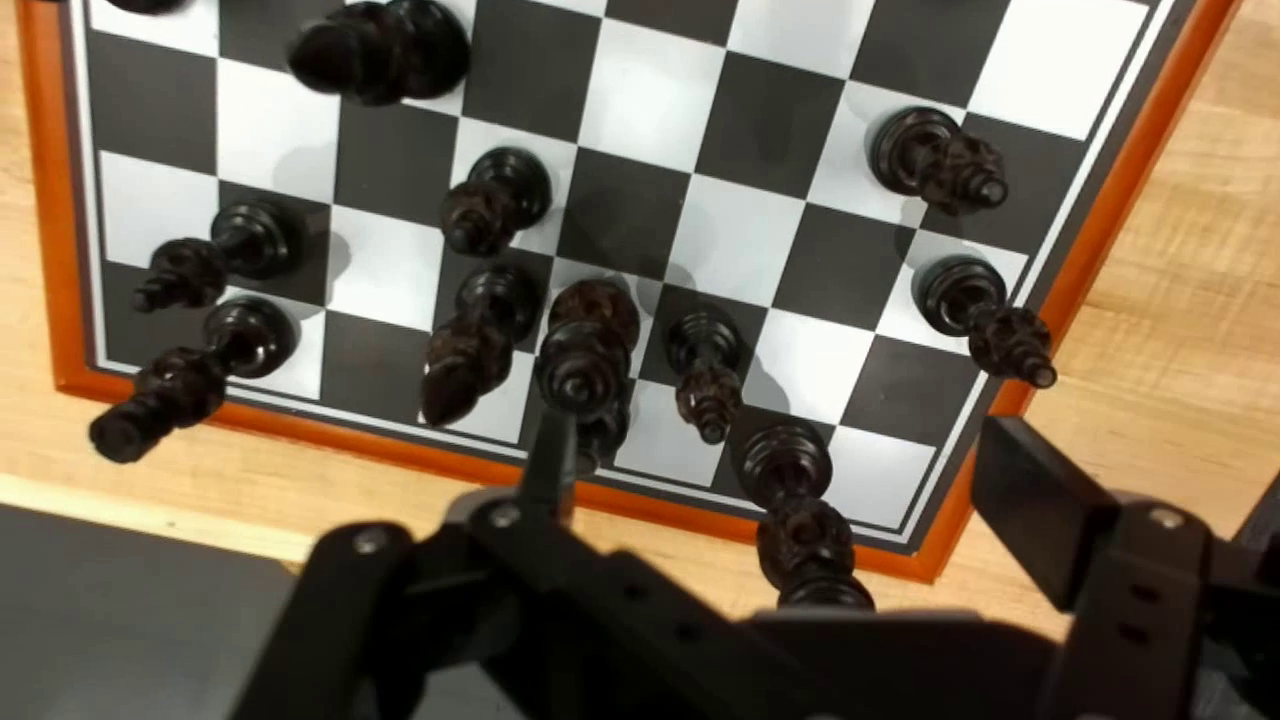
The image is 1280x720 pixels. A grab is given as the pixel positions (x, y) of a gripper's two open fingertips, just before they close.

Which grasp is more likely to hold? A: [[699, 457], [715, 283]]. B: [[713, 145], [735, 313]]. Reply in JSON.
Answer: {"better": "A", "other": "misses"}

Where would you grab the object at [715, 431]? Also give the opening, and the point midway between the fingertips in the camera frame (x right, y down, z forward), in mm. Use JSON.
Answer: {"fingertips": [[653, 408], [763, 349]], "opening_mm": 41, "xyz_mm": [22, 6, 238]}

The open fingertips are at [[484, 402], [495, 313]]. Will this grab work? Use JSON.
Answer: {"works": true}

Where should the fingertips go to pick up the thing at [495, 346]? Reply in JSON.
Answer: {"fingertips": [[447, 265], [483, 441]]}

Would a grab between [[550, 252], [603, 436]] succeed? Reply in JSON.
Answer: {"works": true}

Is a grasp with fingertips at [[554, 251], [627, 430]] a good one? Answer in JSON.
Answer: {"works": true}

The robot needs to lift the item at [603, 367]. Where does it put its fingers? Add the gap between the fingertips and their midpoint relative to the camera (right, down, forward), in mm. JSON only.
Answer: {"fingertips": [[543, 240], [630, 440]], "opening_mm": 74, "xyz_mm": [-17, -5, 236]}

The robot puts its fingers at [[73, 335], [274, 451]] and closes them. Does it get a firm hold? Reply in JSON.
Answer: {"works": true}

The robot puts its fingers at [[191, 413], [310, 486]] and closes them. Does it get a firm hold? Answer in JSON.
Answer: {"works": false, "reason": "finger_hits_object"}

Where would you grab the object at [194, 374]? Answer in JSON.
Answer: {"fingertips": [[127, 381], [235, 403]]}

